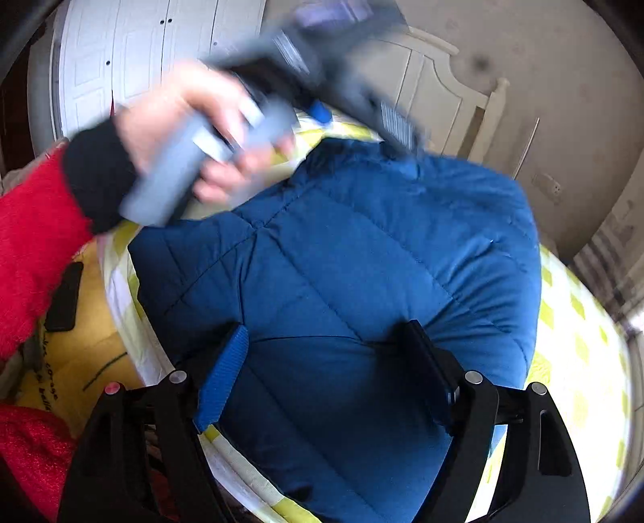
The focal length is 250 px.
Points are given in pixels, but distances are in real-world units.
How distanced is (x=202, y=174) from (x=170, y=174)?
1.7 cm

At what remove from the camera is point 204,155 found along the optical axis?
10.0cm

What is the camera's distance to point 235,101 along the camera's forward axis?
89 mm

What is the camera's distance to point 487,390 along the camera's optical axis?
6.0 centimetres

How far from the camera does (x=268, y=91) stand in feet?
0.31

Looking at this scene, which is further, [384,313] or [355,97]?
[384,313]

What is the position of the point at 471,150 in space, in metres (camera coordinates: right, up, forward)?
(0.696, 0.545, 0.919)

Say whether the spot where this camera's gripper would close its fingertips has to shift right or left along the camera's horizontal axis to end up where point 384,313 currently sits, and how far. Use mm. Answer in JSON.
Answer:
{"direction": "right", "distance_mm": 30}

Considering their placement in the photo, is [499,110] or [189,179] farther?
[499,110]

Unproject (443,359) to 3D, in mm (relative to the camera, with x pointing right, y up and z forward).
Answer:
(46, -35, 82)

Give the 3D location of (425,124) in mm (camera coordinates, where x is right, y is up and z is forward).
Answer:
(517, 714, 1029)

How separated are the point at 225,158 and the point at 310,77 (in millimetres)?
56

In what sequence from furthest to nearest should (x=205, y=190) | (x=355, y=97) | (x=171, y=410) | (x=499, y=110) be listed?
1. (x=499, y=110)
2. (x=205, y=190)
3. (x=355, y=97)
4. (x=171, y=410)

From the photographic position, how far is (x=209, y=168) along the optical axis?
106mm

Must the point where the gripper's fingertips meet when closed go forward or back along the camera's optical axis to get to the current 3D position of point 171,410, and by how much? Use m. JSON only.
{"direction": "back", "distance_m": 0.075}

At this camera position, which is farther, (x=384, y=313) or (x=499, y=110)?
(x=499, y=110)

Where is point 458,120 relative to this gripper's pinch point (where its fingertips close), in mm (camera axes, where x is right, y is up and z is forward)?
(639, 728, 769)

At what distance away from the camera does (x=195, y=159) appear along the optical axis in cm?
9.9

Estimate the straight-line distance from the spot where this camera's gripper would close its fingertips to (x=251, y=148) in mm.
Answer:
103

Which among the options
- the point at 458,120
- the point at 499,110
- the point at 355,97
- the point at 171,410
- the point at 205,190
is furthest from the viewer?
the point at 458,120

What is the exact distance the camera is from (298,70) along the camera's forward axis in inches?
3.03

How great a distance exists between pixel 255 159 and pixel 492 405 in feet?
0.47

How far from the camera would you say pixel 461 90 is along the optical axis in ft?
2.63

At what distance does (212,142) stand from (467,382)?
0.469 ft

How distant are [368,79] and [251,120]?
4.681 ft

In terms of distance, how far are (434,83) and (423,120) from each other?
22.1cm

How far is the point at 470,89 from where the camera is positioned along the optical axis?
0.77 meters
